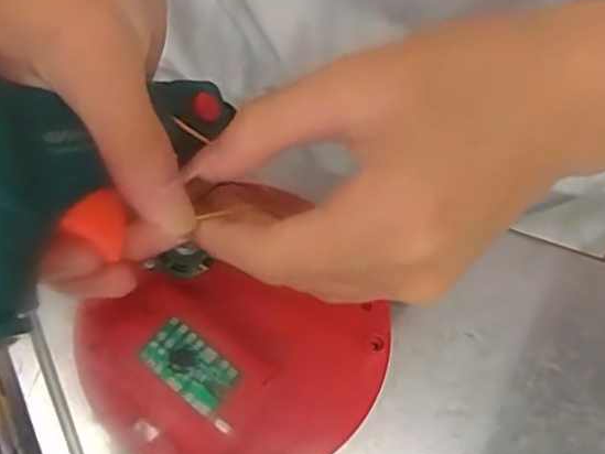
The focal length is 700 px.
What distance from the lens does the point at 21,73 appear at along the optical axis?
218mm

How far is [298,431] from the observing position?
0.263 m

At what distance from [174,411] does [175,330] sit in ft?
0.103

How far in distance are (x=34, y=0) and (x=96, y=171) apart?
0.056 meters

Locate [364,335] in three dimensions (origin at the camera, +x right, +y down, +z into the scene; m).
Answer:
(0.024, 0.044, 0.280)

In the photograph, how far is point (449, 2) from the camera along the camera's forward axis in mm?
338

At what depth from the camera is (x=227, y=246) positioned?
223mm

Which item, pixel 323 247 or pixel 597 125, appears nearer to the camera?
pixel 323 247

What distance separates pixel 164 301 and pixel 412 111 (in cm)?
11.7

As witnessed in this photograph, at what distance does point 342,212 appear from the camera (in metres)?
0.202

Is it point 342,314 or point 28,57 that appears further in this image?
point 342,314

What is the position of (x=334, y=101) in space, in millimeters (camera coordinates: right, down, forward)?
(9, -38, 223)

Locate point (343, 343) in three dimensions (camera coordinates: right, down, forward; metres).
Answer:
(0.016, 0.047, 0.279)

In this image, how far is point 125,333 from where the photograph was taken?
10.16 inches

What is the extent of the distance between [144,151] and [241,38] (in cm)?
19.9

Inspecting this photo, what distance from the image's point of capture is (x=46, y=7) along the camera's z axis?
22.1 cm

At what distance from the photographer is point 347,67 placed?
228 mm

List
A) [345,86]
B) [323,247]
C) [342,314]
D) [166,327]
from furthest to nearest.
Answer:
[342,314]
[166,327]
[345,86]
[323,247]

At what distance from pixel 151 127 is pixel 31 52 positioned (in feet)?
0.144

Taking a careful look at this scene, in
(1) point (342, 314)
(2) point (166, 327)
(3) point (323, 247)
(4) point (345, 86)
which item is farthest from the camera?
(1) point (342, 314)

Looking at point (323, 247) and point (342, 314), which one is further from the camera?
point (342, 314)

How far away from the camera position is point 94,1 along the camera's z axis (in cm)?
21.8
